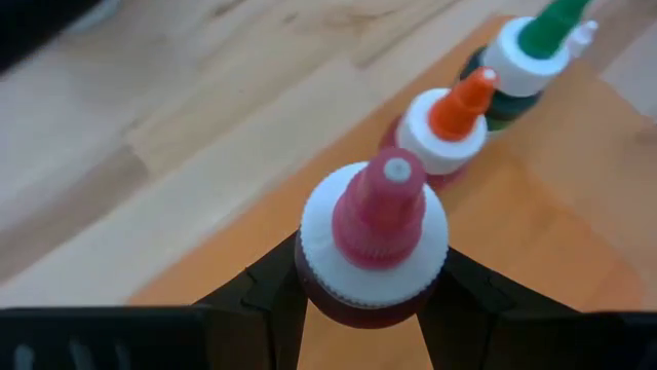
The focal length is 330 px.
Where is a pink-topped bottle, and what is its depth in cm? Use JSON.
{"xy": [375, 231], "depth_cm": 6.4}
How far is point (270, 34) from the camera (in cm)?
23.4
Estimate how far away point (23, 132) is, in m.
0.198
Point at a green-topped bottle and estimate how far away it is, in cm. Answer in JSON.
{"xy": [526, 53], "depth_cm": 12.1}
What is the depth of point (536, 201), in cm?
20.9
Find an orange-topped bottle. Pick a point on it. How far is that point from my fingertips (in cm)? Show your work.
Where the fingertips would meet: pixel (361, 246), depth ≈ 11.0 cm
Orange-topped bottle: pixel (449, 121), depth ≈ 10.1 cm
Ahead = object depth − fingertip depth = 10.1 − 11.0 = -0.9 cm
Right of the fingertips ≈ 2.6 cm
Down from the fingertips ≈ -3.9 cm
Total distance = √(ahead² + right² + down²) = √((-0.9)² + 2.6² + (-3.9)²) = 4.8 cm
